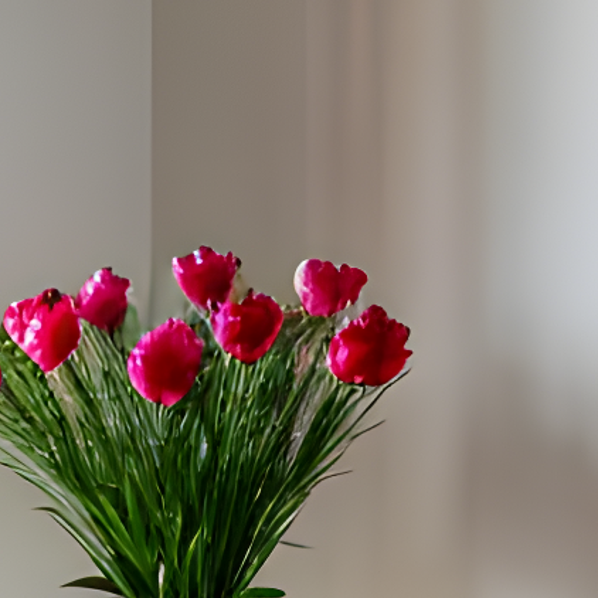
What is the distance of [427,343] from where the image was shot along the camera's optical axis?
58.1 inches

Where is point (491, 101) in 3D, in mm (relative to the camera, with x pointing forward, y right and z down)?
(1486, 170, -175)

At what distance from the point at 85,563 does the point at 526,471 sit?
419mm

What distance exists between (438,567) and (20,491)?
1.24ft

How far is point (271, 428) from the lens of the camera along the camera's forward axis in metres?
1.26

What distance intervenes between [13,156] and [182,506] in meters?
0.42

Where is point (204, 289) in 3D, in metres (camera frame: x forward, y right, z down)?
(1.23, -0.07, -0.01)

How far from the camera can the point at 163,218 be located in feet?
5.31

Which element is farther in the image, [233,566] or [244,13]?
[244,13]

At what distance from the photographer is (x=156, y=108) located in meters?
1.63

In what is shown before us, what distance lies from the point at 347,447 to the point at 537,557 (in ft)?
0.64

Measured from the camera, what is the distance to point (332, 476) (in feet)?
4.85

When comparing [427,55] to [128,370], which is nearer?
[128,370]

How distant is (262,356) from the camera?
1.22 meters

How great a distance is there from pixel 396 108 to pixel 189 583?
1.66 ft

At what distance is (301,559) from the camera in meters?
1.49

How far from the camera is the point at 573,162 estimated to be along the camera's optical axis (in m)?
1.45

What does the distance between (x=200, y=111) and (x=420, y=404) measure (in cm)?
37

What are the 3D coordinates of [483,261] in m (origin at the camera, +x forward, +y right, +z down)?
(1.47, 0.16, -0.03)

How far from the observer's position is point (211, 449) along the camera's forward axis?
1.24 meters
